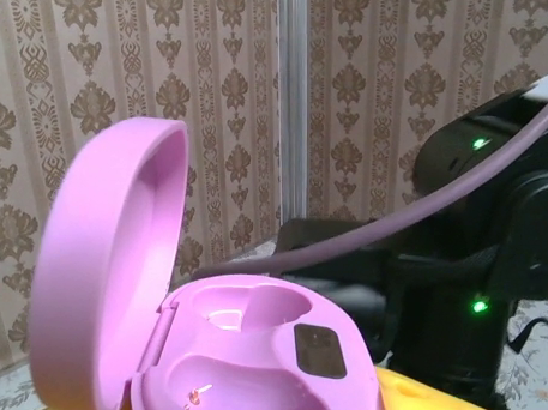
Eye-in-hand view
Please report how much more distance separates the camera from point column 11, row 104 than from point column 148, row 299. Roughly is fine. 45 cm
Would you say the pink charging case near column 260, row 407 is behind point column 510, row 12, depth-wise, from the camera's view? no
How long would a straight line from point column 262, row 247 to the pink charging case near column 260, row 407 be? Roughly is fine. 84 cm
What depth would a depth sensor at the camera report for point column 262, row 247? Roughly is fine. 91 cm
